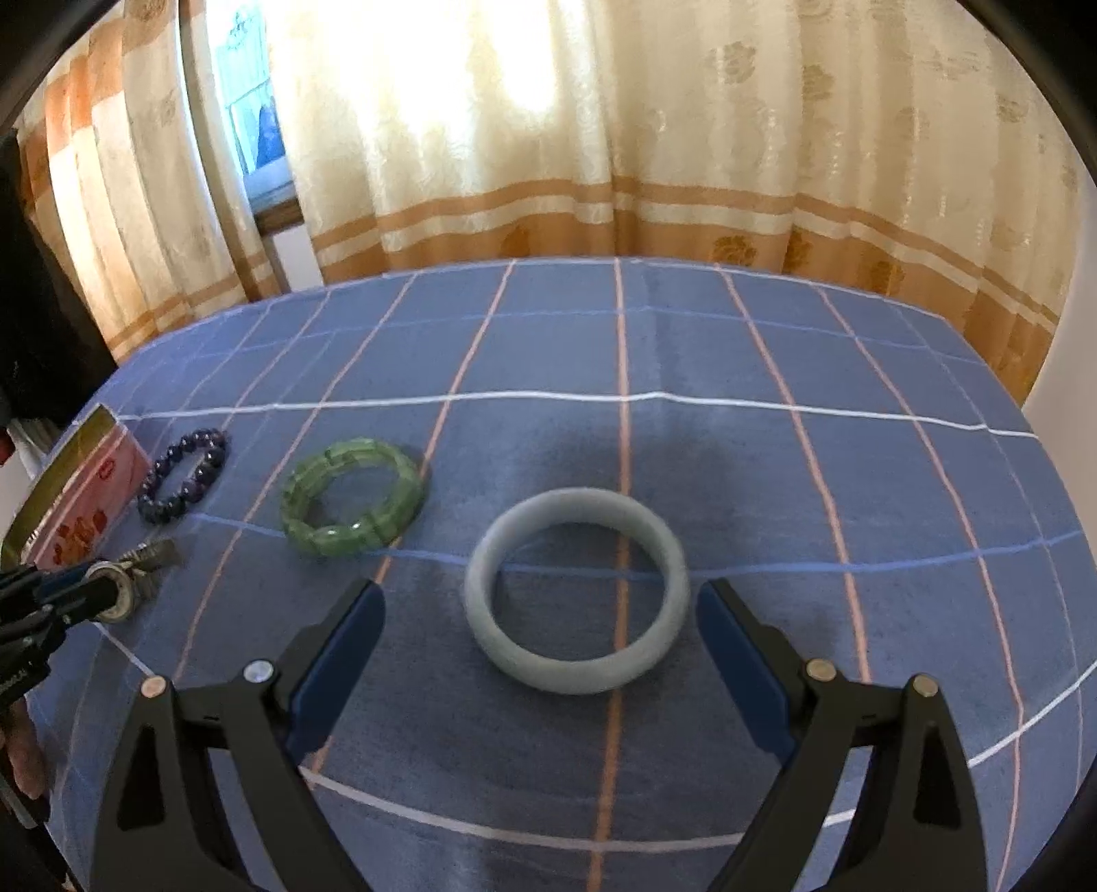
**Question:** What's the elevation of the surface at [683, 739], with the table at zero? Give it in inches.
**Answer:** 0.0 inches

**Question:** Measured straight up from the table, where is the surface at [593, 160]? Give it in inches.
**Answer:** 2.3 inches

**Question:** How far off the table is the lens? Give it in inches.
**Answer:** 5.2 inches

